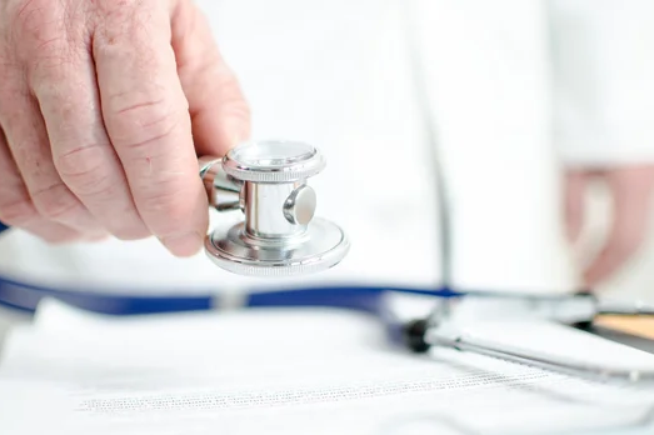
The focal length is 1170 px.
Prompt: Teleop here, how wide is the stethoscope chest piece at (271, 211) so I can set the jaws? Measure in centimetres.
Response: 4.1

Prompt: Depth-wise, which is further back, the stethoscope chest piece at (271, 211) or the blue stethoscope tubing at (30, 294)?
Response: blue stethoscope tubing

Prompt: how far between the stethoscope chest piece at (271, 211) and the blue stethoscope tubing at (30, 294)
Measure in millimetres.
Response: 134

